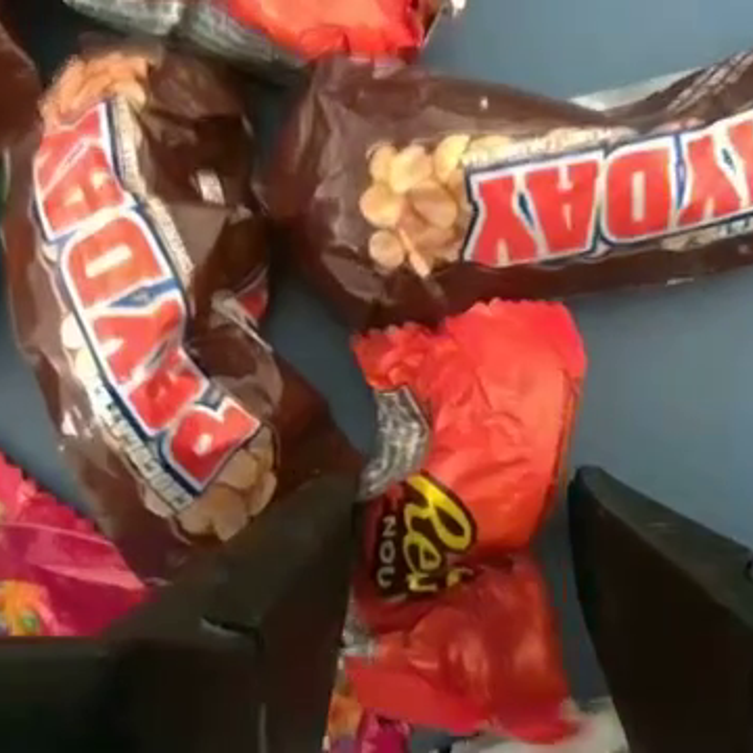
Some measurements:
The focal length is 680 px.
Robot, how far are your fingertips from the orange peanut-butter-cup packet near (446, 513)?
19mm

